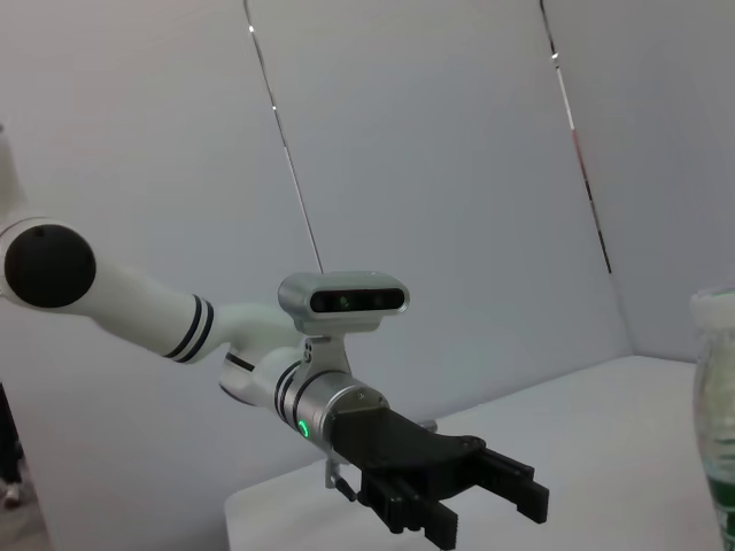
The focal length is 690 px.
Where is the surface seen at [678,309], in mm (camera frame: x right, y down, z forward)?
(389, 41, 902)

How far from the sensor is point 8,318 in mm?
836

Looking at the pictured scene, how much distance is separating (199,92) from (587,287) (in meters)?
0.598

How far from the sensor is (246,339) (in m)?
0.599

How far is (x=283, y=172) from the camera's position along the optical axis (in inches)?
35.83

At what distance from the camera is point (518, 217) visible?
98.5 cm

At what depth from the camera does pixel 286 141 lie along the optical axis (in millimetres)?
912

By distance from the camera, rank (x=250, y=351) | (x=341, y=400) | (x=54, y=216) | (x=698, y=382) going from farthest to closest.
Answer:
(x=54, y=216), (x=250, y=351), (x=341, y=400), (x=698, y=382)

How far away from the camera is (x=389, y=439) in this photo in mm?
449

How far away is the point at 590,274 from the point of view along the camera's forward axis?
101.0 cm

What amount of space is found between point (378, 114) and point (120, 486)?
0.579 m

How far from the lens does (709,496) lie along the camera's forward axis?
1.757ft

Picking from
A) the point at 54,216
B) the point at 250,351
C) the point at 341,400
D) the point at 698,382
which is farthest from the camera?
the point at 54,216

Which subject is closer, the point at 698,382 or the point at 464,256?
the point at 698,382

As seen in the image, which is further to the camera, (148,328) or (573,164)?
(573,164)

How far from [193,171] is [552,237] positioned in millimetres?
503

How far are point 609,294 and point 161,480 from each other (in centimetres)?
66.5

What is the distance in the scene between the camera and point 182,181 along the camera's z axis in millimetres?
881

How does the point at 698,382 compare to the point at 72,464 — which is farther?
the point at 72,464

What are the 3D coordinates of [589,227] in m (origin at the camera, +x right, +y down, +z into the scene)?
(0.309, -0.071, 1.008)

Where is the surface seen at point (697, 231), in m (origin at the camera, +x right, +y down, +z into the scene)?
(0.380, -0.054, 0.827)

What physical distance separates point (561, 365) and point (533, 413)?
158mm

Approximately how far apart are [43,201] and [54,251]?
40.4 centimetres
